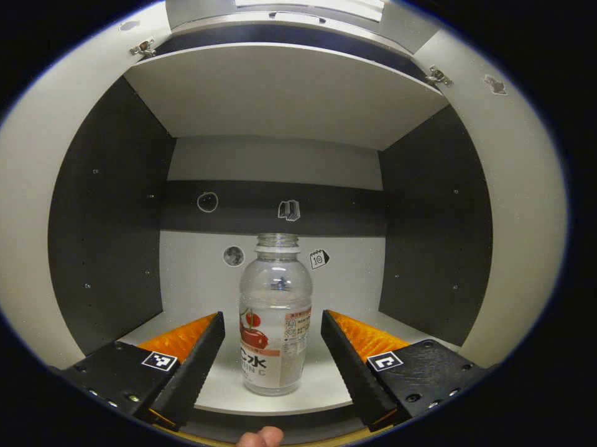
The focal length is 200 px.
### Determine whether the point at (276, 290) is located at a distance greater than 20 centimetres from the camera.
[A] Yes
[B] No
[B] No

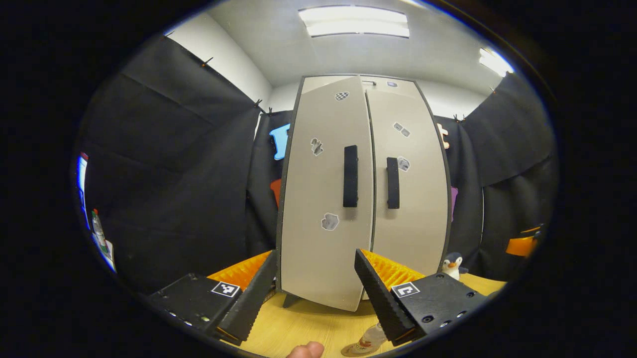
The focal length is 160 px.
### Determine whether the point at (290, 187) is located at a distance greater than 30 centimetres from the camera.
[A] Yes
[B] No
[A] Yes

